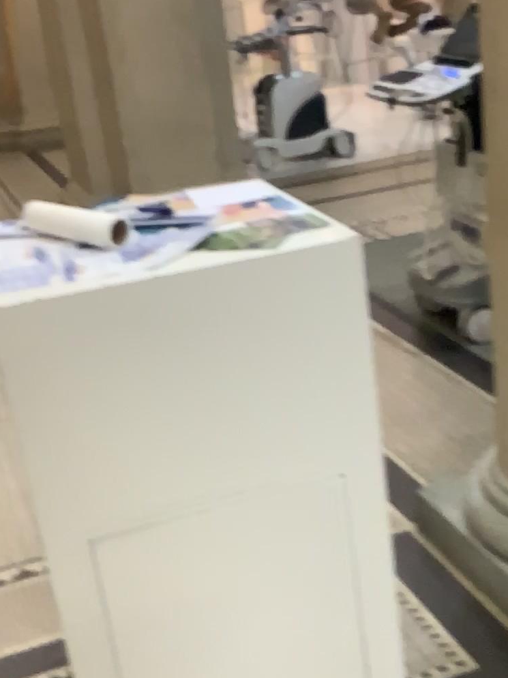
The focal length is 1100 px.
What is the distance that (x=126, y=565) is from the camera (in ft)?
6.06

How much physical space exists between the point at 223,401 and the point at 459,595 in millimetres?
997

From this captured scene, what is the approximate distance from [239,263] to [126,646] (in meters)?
0.69

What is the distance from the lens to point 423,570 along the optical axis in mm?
2607

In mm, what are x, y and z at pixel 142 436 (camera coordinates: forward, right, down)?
(1789, -180, 159)

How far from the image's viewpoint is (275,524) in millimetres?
1900

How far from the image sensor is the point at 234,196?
2.12 metres

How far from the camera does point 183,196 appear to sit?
85.1 inches

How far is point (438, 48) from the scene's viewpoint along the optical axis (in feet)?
13.1

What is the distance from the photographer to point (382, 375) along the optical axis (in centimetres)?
380

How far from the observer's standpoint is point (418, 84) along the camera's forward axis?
3.85 meters

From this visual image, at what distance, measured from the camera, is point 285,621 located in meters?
1.96

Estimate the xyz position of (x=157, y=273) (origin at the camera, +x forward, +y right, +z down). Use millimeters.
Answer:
(1731, -149, -101)

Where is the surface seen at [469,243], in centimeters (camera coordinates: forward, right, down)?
(406, 80, -36)
